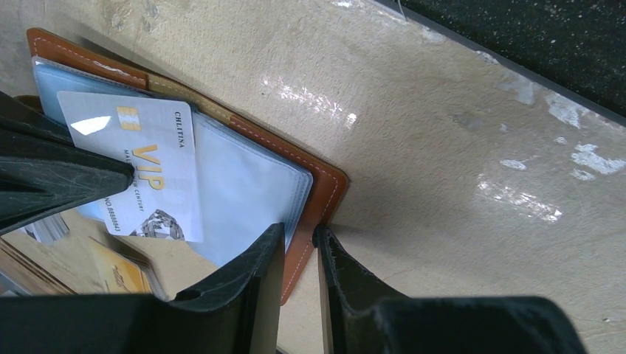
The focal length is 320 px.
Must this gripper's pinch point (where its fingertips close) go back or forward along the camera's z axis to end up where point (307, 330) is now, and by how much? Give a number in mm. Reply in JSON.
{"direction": "forward", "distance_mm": 55}

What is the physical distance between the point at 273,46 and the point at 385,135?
53 millimetres

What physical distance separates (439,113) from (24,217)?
190 mm

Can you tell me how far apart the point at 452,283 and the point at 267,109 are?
0.356 ft

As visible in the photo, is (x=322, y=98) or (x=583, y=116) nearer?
(x=583, y=116)

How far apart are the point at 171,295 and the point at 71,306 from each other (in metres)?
0.266

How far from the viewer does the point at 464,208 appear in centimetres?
11.7

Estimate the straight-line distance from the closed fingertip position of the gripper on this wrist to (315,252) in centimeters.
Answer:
2.1

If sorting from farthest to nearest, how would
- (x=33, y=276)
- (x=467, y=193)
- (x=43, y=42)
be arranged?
(x=33, y=276), (x=43, y=42), (x=467, y=193)

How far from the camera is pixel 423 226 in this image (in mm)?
128

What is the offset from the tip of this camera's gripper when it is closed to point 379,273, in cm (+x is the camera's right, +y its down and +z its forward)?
(3.7, 2.1, 0.3)

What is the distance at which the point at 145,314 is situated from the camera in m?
0.033

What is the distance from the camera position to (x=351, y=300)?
67mm

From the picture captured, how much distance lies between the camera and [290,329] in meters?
0.212

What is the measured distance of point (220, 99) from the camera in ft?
0.458

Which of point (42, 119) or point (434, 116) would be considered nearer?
point (434, 116)

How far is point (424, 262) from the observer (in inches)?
5.39

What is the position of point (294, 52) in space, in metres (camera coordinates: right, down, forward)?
(-0.009, -0.046, 0.115)

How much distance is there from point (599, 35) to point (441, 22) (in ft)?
0.145

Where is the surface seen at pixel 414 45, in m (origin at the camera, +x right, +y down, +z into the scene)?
(0.030, -0.042, 0.097)

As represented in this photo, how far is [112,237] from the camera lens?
0.847 ft

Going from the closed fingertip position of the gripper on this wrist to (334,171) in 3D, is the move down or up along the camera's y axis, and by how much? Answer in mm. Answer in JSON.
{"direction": "up", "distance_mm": 28}

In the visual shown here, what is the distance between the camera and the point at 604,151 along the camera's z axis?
90mm

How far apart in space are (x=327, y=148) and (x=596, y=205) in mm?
91

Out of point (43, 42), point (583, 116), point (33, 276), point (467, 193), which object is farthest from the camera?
point (33, 276)

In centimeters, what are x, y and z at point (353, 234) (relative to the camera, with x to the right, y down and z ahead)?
(1.6, 2.5, 14.6)
